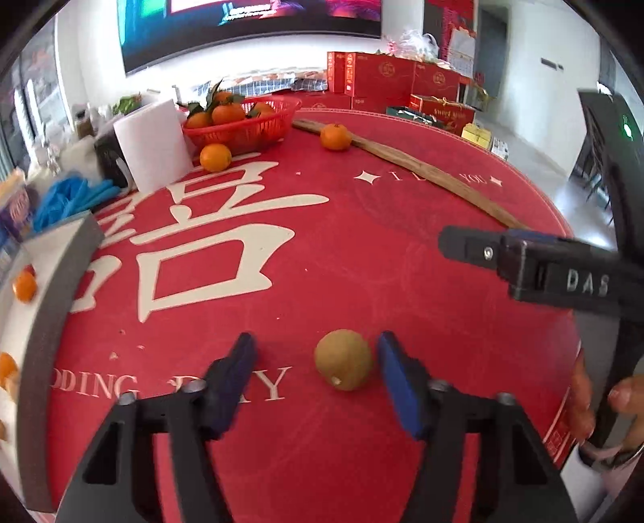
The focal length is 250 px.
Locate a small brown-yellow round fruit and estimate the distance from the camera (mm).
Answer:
(343, 365), 98 mm

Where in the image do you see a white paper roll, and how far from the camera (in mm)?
[151, 145], 198 mm

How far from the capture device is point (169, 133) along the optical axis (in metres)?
0.206

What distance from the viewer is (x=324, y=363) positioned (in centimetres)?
10.1

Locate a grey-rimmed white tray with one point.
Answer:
[52,306]

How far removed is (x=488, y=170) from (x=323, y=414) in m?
0.370

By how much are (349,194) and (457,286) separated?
0.394ft

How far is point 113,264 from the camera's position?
0.165m

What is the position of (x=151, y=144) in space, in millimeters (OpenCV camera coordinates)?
(-178, -141, 197)

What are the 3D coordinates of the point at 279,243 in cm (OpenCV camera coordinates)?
(-2.6, -2.2, 17.3)

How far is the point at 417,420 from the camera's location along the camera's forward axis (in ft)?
0.206

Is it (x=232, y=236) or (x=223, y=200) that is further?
(x=223, y=200)

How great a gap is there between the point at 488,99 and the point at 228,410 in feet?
15.850

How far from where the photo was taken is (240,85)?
111.9cm

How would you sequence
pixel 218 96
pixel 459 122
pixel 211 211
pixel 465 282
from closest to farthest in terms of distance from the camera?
1. pixel 465 282
2. pixel 211 211
3. pixel 218 96
4. pixel 459 122

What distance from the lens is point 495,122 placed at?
2612 mm

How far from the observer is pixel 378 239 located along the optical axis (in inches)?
6.86

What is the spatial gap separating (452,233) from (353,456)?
0.121 m

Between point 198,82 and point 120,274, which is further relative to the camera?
point 198,82

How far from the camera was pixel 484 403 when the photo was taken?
62 mm
